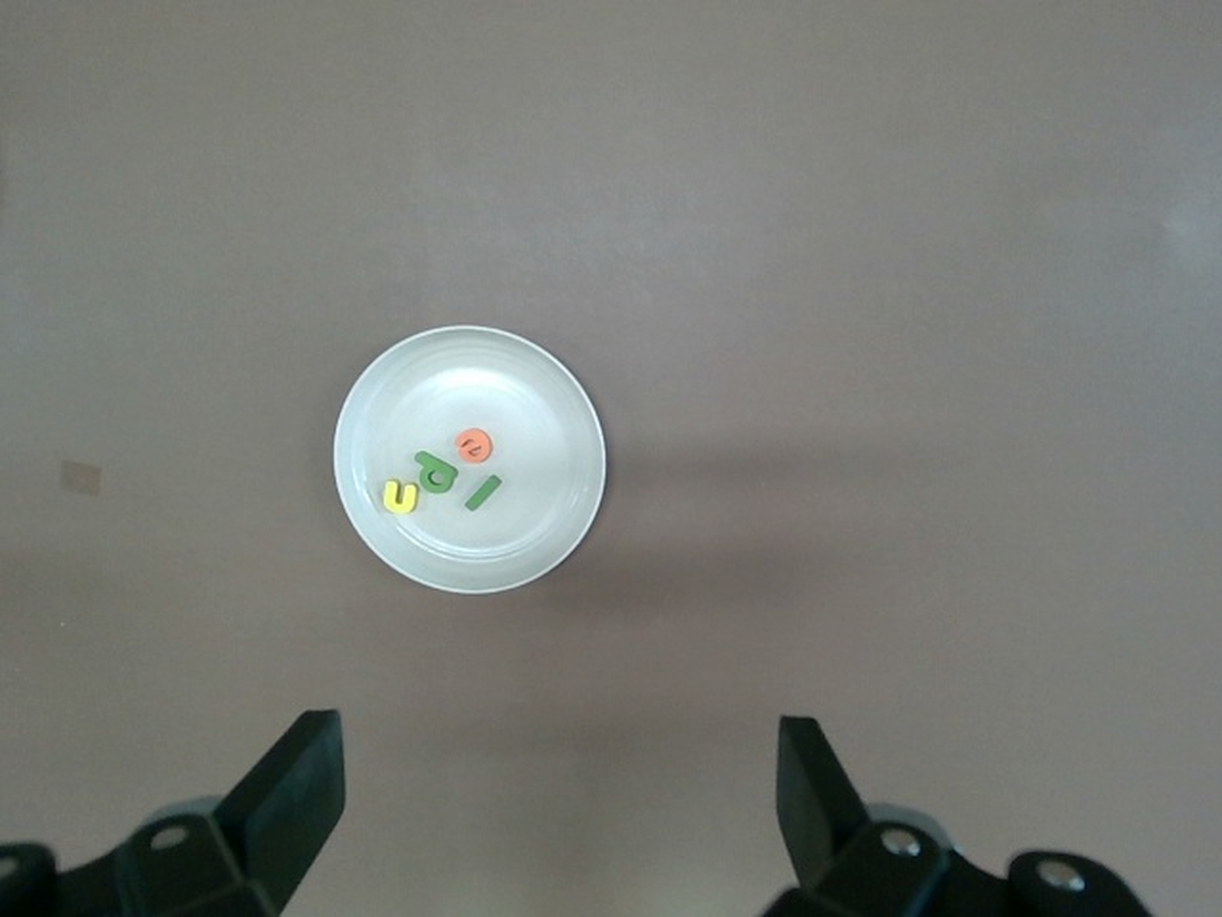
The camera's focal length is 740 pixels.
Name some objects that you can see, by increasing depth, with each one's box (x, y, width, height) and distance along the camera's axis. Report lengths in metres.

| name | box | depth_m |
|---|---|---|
| white plate | [334, 327, 271, 267] | 0.558 |
| yellow letter u | [382, 480, 36, 34] | 0.561 |

